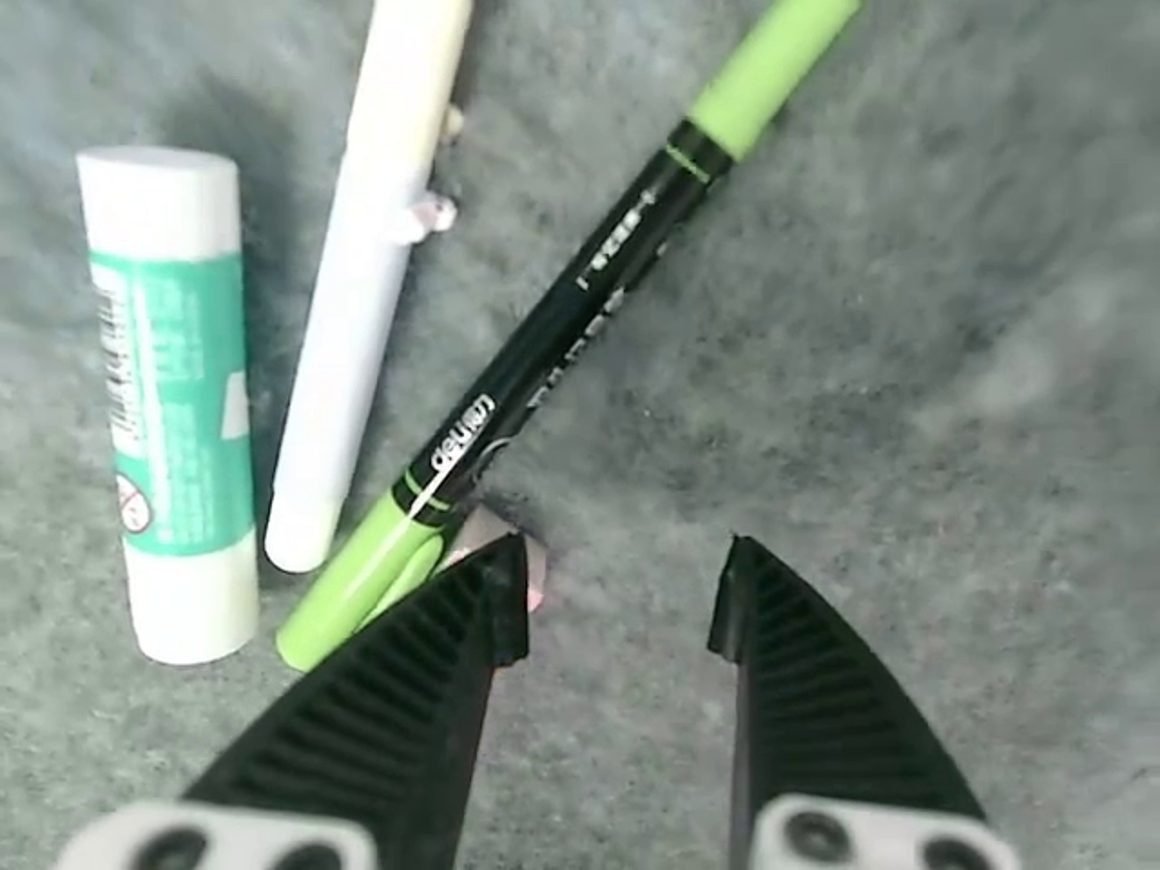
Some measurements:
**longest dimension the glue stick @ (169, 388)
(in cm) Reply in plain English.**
It's 8.6 centimetres long.

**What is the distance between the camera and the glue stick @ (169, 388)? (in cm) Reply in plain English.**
12.5 centimetres.

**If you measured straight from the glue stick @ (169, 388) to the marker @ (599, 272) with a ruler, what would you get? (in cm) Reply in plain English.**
Looks like 6.8 centimetres.

